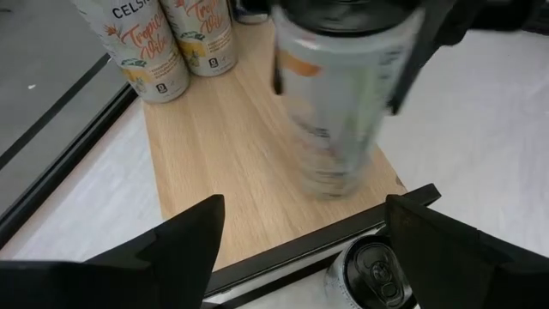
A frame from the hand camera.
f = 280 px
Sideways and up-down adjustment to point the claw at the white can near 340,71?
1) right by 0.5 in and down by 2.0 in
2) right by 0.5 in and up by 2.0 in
2) right by 0.5 in and up by 2.0 in
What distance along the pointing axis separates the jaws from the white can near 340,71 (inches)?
0.2 in
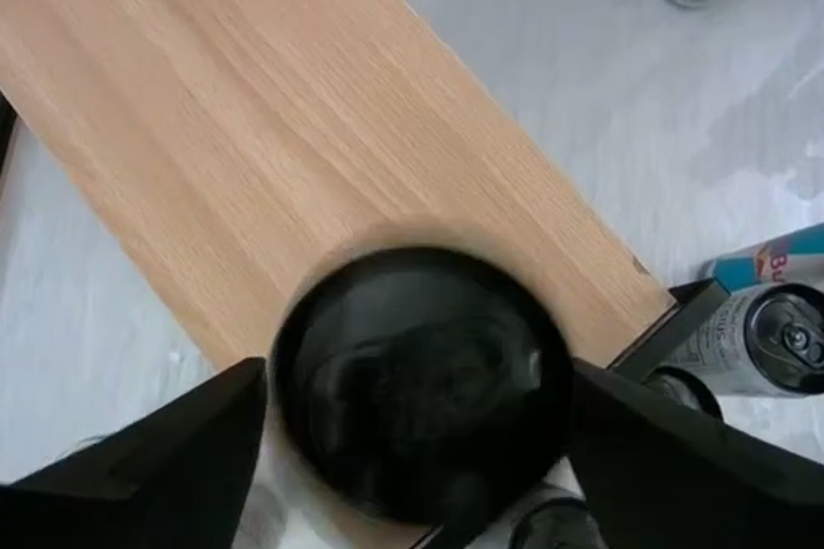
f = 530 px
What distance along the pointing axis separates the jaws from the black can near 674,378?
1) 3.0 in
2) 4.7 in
2) 4.7 in
